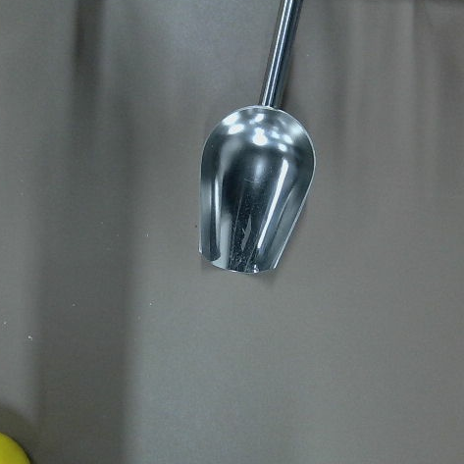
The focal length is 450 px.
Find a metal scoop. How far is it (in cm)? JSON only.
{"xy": [258, 152], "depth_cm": 39.6}
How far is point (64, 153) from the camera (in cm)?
42.1
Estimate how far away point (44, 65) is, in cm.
42.1
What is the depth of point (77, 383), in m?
0.420
